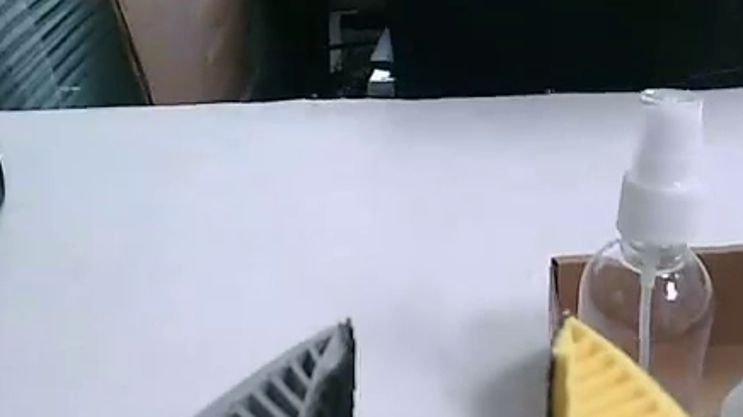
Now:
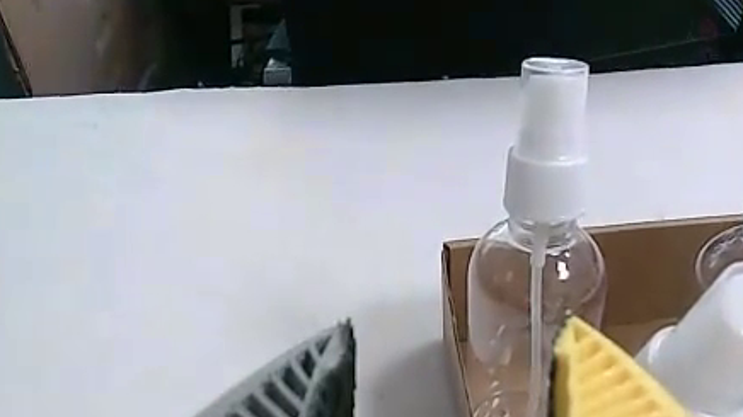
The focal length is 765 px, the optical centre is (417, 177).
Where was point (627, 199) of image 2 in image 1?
[734, 219]
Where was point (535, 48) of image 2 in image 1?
[644, 66]
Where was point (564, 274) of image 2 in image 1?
[673, 295]
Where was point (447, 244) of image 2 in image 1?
[555, 259]
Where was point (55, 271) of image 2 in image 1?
[188, 267]
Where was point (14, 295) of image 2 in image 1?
[152, 288]
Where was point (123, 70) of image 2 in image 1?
[231, 76]
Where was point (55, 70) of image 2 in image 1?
[172, 76]
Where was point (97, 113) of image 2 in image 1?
[222, 121]
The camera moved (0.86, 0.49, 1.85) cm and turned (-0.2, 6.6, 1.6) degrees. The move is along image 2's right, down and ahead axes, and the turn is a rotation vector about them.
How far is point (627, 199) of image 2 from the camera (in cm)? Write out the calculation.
Match in image 1: (734, 219)
Lens distortion: small
Corrected for the turn = (734, 219) rotated by (0.2, -6.6, -1.6) degrees = (636, 207)
Disparity in x = 636 - 627 = 9 px, too small to triangulate
Depth ≈ 41.6 cm
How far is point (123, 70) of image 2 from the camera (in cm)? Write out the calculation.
Match in image 1: (231, 76)
Lens distortion: small
Corrected for the turn = (231, 76) rotated by (0.2, -6.6, -1.6) degrees = (131, 76)
Disparity in x = 131 - 123 = 8 px, too small to triangulate
Depth ≈ 145.2 cm
